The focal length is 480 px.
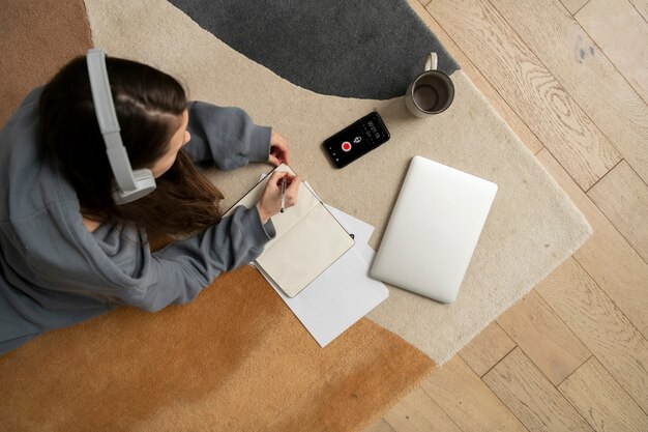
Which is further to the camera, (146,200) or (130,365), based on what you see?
(130,365)

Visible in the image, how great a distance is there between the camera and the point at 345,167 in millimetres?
953

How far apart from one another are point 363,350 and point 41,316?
0.58 meters

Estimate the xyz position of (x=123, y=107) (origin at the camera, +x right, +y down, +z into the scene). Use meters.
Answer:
(-0.23, -0.12, 0.55)

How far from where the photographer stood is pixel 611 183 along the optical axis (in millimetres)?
1005

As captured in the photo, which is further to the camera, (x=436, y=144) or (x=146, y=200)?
(x=436, y=144)

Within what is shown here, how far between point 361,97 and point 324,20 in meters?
0.17

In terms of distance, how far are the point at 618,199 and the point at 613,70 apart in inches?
10.4

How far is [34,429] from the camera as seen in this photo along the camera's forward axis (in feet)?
3.06

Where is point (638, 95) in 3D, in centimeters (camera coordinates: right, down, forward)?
(65, -25, 101)

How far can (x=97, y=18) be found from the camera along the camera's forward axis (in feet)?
3.10

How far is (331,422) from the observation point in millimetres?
961

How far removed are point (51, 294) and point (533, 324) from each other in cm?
91

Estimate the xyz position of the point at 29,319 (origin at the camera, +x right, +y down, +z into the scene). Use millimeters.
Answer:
(-500, 176, 823)

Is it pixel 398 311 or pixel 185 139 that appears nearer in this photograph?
pixel 185 139

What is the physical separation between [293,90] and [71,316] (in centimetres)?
58

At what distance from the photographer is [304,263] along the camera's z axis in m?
0.92

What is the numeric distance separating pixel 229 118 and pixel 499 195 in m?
0.54

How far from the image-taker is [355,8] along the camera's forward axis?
968 mm

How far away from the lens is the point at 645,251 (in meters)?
1.01

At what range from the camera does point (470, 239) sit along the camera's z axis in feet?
3.06
